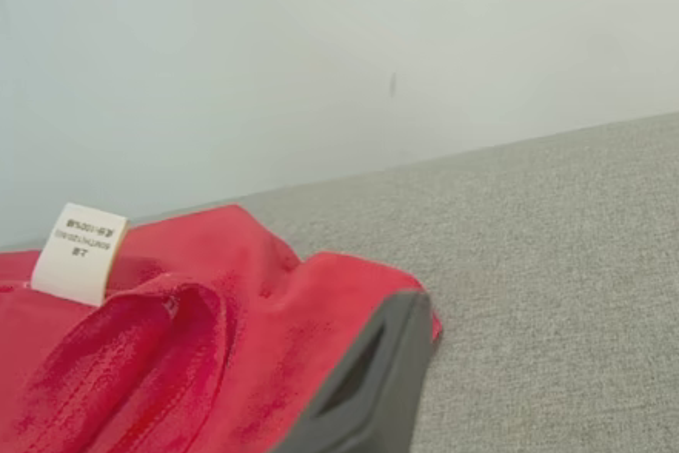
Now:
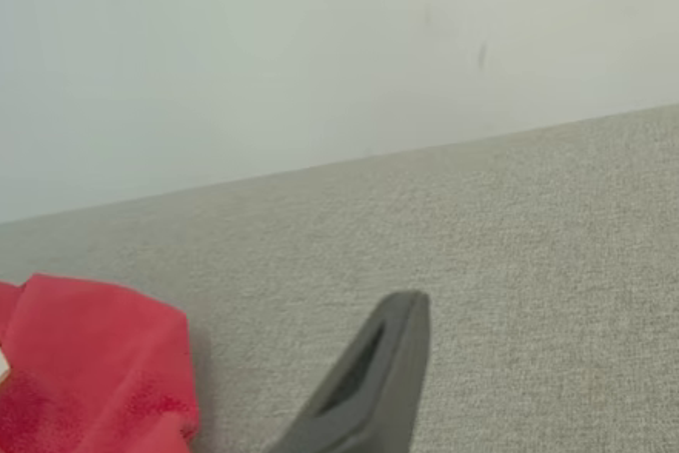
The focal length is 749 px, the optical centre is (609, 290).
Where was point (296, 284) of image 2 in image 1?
hidden
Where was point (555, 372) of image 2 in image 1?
[436, 399]
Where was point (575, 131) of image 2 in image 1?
[475, 159]
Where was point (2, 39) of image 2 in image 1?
out of view
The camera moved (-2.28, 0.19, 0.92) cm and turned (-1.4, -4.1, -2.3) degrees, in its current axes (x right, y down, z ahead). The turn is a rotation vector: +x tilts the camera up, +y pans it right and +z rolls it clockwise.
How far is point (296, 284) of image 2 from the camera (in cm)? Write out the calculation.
In image 1: hidden, so can't triangulate
Depth ≈ 31.7 cm
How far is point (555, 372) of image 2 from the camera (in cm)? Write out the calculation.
In image 1: (436, 399)
Lens distortion: small
Corrected for the turn = (436, 399) rotated by (1.4, 4.1, 2.3) degrees = (488, 373)
Disparity in x = 488 - 555 = -67 px
Pixels from centre = 488 - 609 = -121 px
Depth = (focal length · move right - pixels from centre · move ahead) / disparity = (749 · (-2.28) - (-121) · 0.92) / (-67) = (-1707.72 - (-111.32)) / (-67) = -1596.4 / (-67) = 23.8 cm
